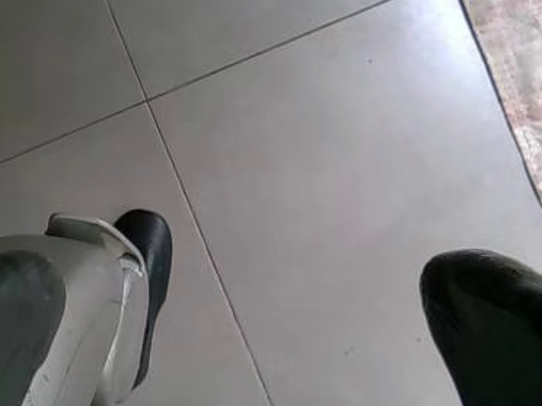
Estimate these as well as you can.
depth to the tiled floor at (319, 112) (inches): 26
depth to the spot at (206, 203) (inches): 25
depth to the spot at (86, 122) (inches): 25
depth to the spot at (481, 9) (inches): 26
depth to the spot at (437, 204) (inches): 26
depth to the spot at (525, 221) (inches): 27
